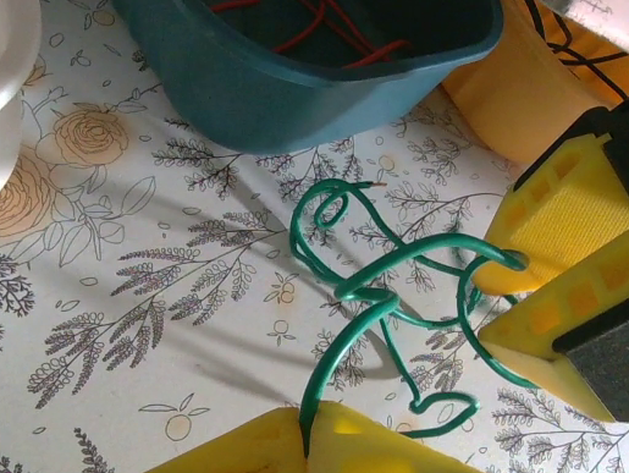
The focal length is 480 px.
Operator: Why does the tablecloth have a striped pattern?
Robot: It isn't striped; it has a floral pattern.
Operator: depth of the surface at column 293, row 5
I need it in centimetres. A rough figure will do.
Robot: Around 26 cm.
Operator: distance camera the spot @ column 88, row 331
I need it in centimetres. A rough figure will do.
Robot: Estimated at 15 cm.
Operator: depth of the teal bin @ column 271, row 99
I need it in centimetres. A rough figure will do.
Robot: 16 cm.
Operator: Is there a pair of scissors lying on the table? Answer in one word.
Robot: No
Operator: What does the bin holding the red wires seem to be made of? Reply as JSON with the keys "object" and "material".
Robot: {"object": "bin", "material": "plastic"}
